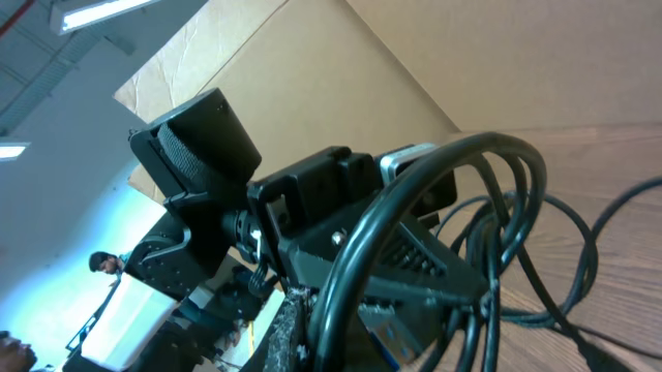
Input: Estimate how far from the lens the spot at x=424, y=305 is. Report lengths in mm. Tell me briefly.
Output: Looks like 133 mm.
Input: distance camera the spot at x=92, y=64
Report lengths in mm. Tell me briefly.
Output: Looks like 3214 mm.
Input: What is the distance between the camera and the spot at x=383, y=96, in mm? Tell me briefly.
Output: About 1055 mm.
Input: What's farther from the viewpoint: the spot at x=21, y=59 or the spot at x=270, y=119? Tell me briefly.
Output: The spot at x=21, y=59 is farther.
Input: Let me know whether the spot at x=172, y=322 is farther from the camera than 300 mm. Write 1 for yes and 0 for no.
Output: 1
